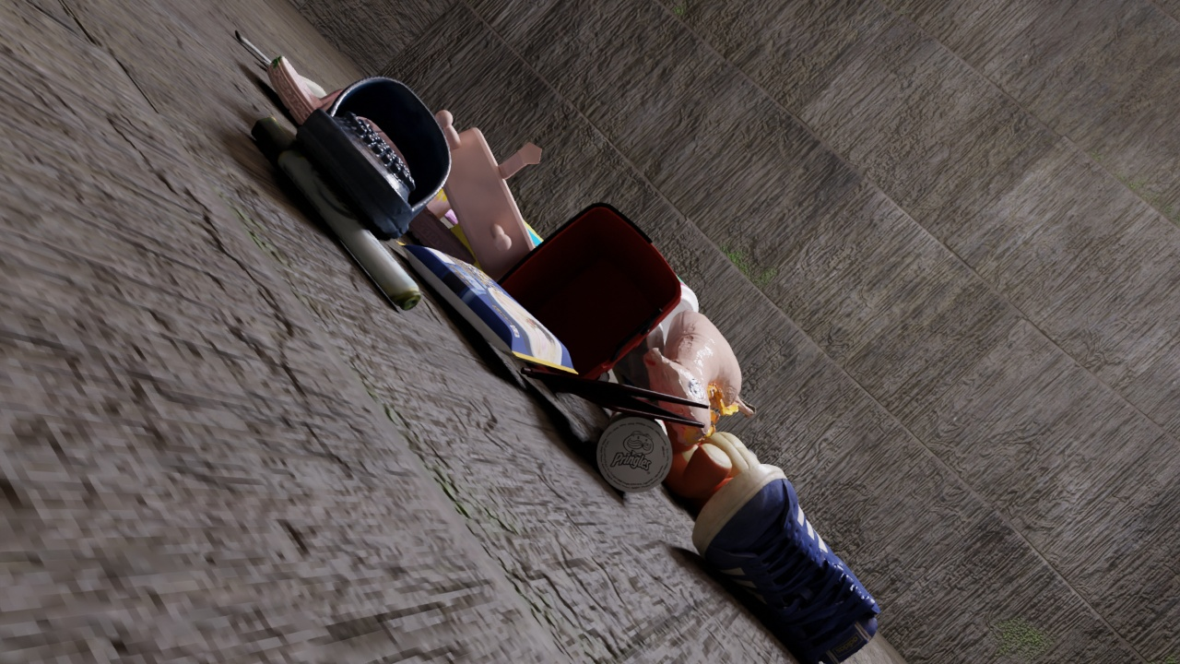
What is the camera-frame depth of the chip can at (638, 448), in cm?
67.9
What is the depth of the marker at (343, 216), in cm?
46.9
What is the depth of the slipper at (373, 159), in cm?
73.6
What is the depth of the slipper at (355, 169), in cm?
56.4
